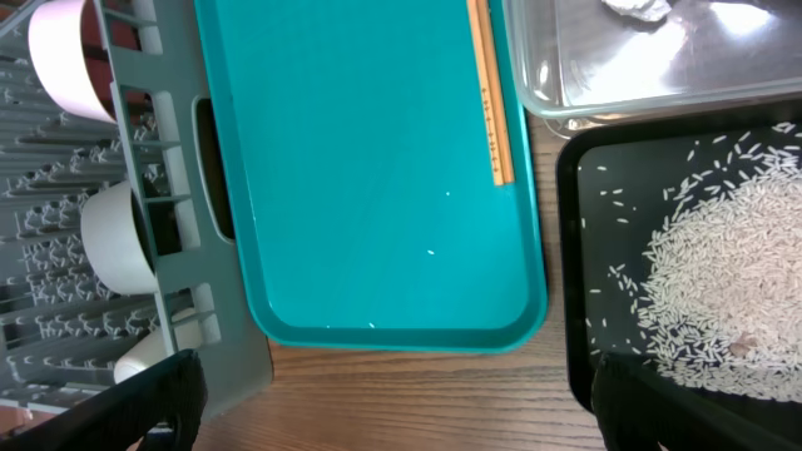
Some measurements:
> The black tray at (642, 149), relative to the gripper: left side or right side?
right
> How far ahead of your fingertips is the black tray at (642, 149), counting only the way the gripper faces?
189 mm
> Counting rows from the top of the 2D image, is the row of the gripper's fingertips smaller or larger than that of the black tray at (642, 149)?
larger
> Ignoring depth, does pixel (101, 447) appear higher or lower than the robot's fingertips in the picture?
lower
